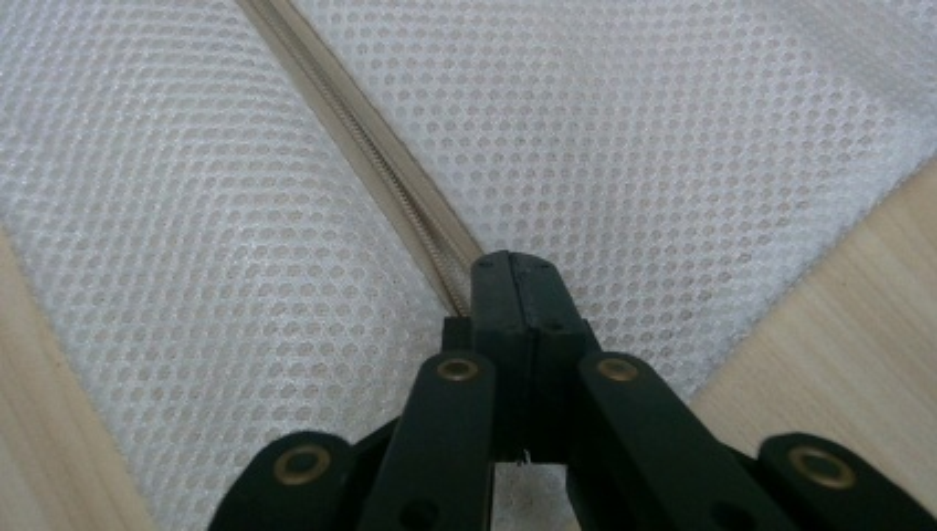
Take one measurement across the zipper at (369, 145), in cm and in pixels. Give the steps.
Actual size: about 1.2 cm
Endpoints: (348, 160), (392, 130)
Size in the image = sqrt((392 - 348)^2 + (160 - 130)^2) = 53 px
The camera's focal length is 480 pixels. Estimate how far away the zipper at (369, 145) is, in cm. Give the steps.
Distance from the camera = focal length * actual size / size in the image = 480 * 1.2 / 53 = 10.9 cm
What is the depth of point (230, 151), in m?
0.103
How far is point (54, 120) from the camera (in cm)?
10.7
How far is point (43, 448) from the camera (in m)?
0.106
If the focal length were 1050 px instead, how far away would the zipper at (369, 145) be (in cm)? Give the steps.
Distance from the camera = focal length * actual size / size in the image = 1050 * 1.2 / 53 = 23.8 cm
